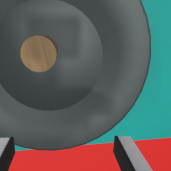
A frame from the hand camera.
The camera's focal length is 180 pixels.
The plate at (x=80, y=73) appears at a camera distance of 0.239 meters.
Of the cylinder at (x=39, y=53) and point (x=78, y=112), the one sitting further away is point (x=78, y=112).
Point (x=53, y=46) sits 0.185 meters from the camera.
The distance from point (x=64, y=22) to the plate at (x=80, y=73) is 0.068 meters.
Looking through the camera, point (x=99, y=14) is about 0.216 meters away.
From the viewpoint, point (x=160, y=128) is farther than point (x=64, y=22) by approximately 0.064 meters.
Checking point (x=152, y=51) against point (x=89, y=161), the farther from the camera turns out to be point (x=89, y=161).
